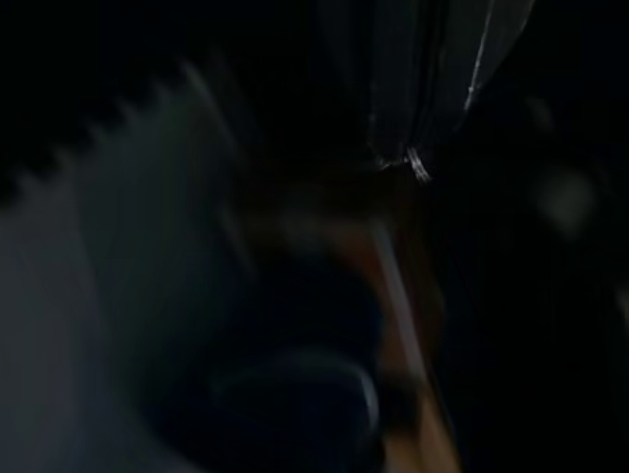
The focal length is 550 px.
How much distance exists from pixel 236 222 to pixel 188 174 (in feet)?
0.37

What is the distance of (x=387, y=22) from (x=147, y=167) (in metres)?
0.85

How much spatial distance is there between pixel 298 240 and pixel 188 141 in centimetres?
24.6

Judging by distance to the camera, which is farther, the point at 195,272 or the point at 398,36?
the point at 195,272

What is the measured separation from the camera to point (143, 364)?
2.959 ft

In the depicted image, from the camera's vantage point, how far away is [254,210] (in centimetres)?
93.9

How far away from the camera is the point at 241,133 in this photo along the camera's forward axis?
102.5 cm

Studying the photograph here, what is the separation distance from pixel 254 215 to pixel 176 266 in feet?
0.50

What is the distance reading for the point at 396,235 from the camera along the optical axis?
0.86 metres

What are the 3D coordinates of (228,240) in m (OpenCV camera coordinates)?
(-0.153, 0.007, 0.999)

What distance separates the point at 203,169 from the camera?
3.123 feet

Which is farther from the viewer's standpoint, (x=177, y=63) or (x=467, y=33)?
(x=177, y=63)

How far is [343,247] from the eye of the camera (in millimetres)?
882

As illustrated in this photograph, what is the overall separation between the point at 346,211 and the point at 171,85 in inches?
13.24

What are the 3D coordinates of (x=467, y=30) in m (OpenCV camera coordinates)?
(0.021, -0.028, 0.072)

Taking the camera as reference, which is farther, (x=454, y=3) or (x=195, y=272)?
(x=195, y=272)

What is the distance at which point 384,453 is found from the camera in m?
1.12

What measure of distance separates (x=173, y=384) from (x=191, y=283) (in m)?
0.17

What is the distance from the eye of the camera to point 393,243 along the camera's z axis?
85.9cm

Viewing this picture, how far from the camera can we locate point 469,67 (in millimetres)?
78

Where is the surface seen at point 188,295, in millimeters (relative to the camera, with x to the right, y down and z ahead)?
(-209, 98, 940)
